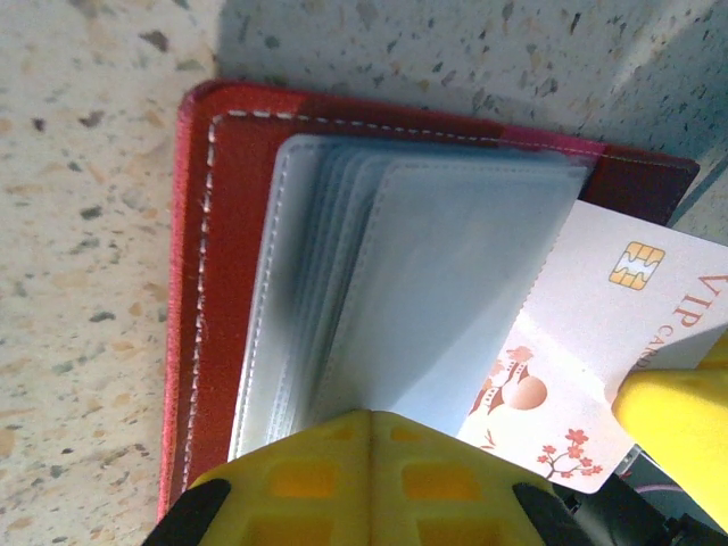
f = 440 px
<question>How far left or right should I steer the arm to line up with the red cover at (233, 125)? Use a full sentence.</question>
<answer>The sideways correction needed to align the end effector with the red cover at (233, 125) is 17 mm left.</answer>
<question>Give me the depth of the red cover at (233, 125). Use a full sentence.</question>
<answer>The distance from the camera to the red cover at (233, 125) comes out to 53 mm.</answer>
